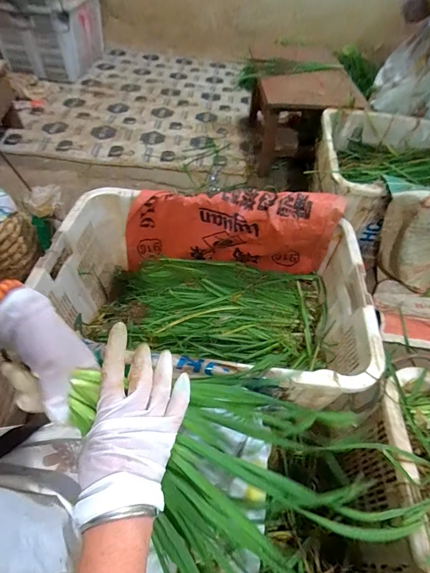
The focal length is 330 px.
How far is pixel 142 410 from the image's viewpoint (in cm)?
30.8

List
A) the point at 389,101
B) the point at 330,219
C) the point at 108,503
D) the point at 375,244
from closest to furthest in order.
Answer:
the point at 108,503, the point at 330,219, the point at 375,244, the point at 389,101

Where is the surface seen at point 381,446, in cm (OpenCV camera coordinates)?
(25.6, 24.6, 50.7)

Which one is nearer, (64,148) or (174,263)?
(174,263)

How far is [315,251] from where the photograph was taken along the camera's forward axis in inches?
36.32

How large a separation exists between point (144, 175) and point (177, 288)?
0.933 m

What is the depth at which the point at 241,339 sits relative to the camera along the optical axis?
859mm

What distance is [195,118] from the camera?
2.028 metres

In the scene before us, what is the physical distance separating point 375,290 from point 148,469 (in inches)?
44.25

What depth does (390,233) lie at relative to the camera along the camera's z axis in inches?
42.21

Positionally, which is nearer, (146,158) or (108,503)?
(108,503)

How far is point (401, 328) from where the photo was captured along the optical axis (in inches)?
42.64

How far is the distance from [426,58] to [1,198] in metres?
1.657

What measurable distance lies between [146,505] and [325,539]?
23.96 inches

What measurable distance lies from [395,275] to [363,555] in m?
0.855

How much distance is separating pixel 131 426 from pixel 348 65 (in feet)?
9.316

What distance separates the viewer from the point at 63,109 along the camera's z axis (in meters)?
2.131

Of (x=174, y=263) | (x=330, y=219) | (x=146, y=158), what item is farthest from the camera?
(x=146, y=158)

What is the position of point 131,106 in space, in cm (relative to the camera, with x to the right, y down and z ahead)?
(-56.4, -121.1, 222.2)

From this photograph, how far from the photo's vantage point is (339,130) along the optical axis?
1319 mm

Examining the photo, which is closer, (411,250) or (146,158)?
(411,250)

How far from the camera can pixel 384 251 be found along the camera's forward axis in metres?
1.138

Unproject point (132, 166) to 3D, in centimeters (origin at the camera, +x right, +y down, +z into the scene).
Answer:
(-41.6, -60.3, 166.0)
